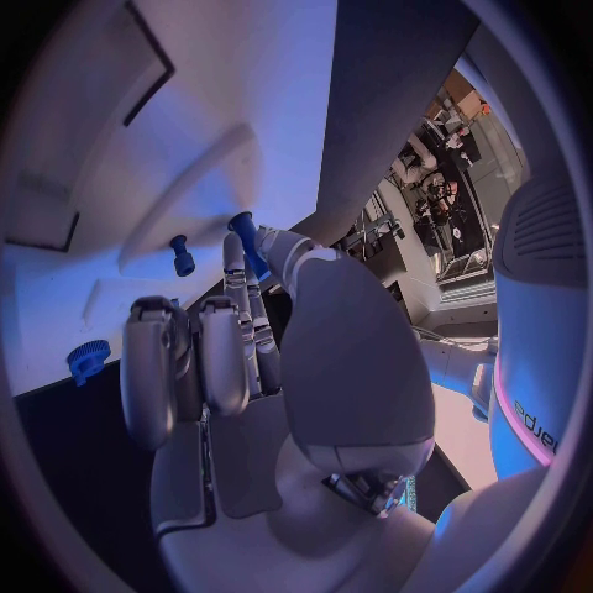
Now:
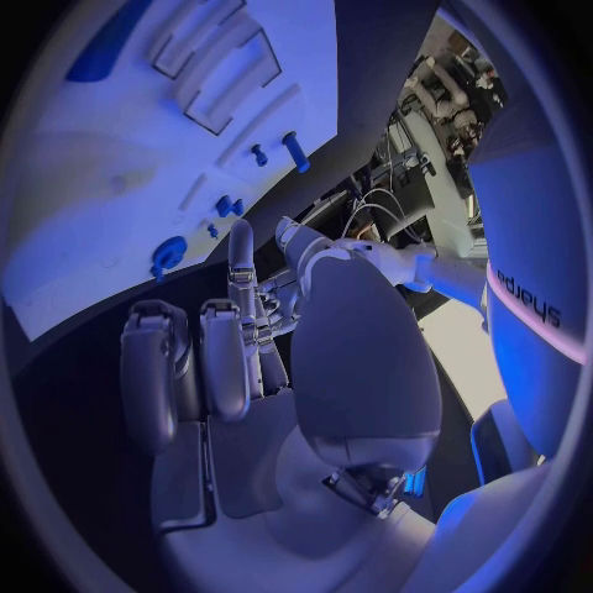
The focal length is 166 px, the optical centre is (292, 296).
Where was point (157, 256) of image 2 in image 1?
[72, 362]
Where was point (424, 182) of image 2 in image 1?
[395, 246]
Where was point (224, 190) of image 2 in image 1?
[143, 295]
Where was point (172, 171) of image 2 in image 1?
[45, 285]
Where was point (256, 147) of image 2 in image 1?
[177, 240]
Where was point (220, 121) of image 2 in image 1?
[57, 224]
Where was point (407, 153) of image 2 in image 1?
[379, 221]
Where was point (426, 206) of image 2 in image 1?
[398, 271]
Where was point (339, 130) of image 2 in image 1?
[318, 205]
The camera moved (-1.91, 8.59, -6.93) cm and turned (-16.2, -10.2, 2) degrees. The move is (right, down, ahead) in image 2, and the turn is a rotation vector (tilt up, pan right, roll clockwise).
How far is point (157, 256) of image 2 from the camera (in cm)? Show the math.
Same point in image 1: (72, 362)
Lens distortion: too large to triangulate
Depth ≈ 20.2 cm
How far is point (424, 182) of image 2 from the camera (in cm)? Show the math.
Same point in image 1: (395, 246)
Lens distortion: too large to triangulate
Depth ≈ 101.4 cm
